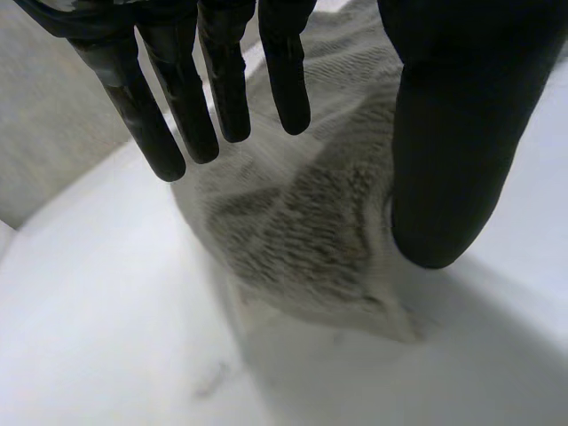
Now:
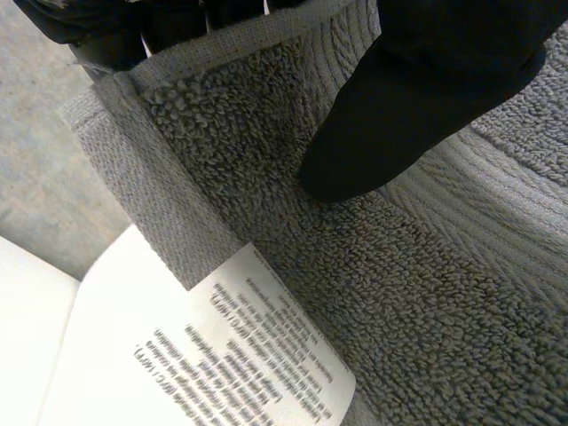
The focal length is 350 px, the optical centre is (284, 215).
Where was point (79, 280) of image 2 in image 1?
[15, 230]
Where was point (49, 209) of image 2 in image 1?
out of view
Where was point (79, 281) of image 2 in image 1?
[15, 230]
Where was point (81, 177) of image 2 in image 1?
[28, 133]
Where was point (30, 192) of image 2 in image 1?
out of view
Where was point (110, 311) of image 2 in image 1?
[41, 248]
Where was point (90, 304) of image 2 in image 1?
[24, 246]
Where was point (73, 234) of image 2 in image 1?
[14, 186]
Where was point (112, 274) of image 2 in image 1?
[48, 222]
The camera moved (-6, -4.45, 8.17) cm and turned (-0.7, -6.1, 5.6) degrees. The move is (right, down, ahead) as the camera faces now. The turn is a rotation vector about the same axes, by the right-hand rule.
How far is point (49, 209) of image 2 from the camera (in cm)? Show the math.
In image 1: out of view, so can't triangulate
Estimated depth ≈ 51.3 cm
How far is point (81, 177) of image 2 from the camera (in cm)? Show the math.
In image 1: (28, 133)
Lens distortion: small
Corrected for the turn = (28, 133) rotated by (0.7, 6.1, -5.6) degrees = (74, 156)
Disparity in y = 156 - 177 = -21 px
Pixels from centre = 156 - 215 = -59 px
Depth = (focal length × move down - pixels from centre × move ahead) / disparity = (350 × (-4.45) - (-59) × 8.17) / (-21) = (-1557.5 - (-482.03)) / (-21) = -1075.47 / (-21) = 51.2 cm
